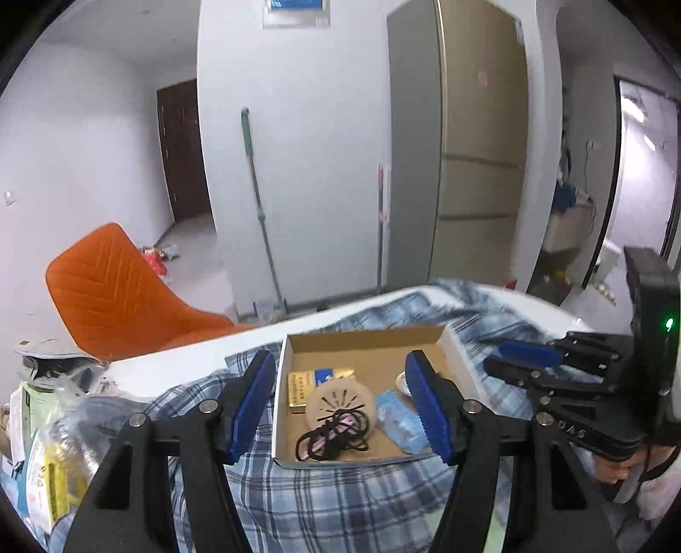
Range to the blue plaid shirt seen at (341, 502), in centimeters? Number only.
20.2
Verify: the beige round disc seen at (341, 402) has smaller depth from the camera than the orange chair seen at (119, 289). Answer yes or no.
Yes.
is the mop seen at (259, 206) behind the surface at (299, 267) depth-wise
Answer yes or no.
No.
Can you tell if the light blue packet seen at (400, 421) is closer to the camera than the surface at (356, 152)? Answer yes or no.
Yes.
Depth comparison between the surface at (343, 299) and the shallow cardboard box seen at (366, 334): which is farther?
surface at (343, 299)
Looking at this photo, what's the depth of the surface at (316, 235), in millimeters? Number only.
1402
